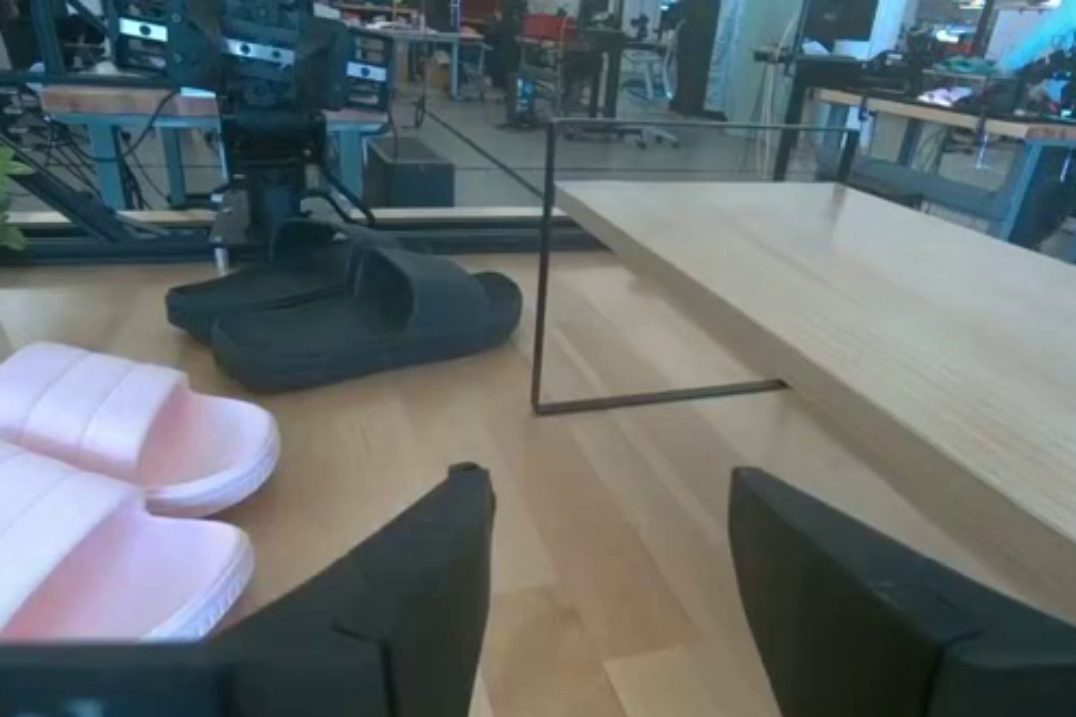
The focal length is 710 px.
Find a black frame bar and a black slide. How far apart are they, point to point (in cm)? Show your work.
Black frame bar: at (719, 391), depth ≈ 50.4 cm
Black slide: at (414, 314), depth ≈ 48.6 cm
Gap in the image plane ≈ 22.0 cm
Depth gap = 50.4 − 48.6 = 1.8 cm
Distance = √(gap in the image plane² + depth gap²) = √(22.0² + 1.8²) = 22.1 cm
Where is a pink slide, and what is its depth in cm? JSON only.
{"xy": [105, 412], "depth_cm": 31.7}
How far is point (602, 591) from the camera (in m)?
0.318
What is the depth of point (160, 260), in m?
0.649
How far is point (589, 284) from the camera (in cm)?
67.8
